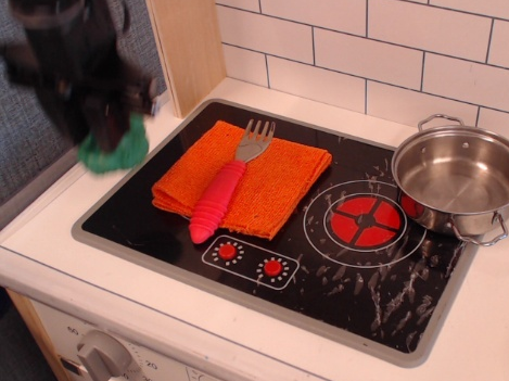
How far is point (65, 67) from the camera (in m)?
0.388
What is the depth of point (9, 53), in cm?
40.6
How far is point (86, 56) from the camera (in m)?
0.390
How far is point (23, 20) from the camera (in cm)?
35.4
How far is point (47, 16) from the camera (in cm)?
35.5
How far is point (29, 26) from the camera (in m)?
0.357
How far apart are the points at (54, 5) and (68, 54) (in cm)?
3.0
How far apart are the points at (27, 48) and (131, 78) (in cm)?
7.6
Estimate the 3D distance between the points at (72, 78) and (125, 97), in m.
0.032
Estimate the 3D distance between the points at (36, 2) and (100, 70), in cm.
5.3
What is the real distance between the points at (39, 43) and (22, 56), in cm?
3.5
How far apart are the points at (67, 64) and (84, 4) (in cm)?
3.5
